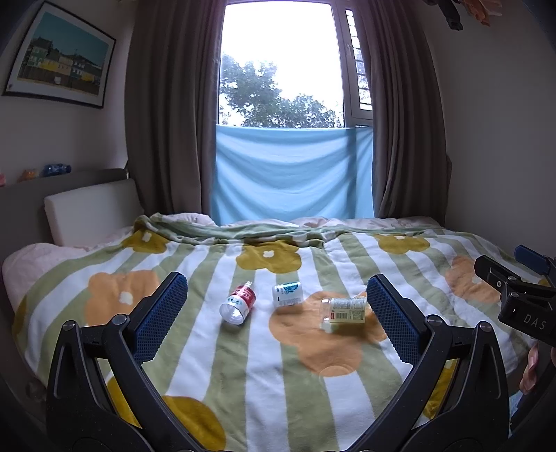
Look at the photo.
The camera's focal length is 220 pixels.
lens-to-red-labelled cup at (240,303) distance (millimetres): 492
the bed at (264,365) range from camera (millimetres): 354
width of the blue-and-white cup at (287,294) (millimetres): 82
